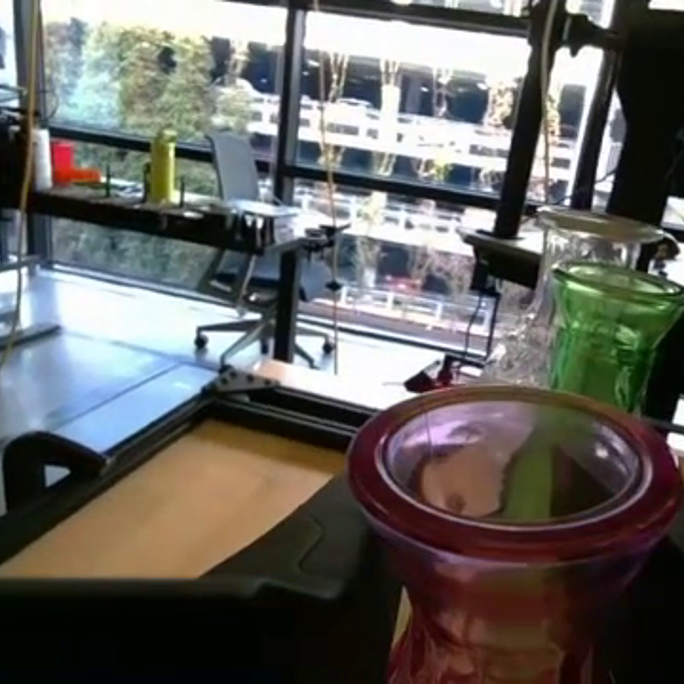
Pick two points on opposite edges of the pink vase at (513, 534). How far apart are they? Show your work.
True size ~ 3.1 cm
Edge pixels: (379, 534), (662, 534)
Size in the image = 662 - 379 = 283 px
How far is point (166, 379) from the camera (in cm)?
258.7
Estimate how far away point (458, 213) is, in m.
3.185
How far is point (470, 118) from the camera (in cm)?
304.9
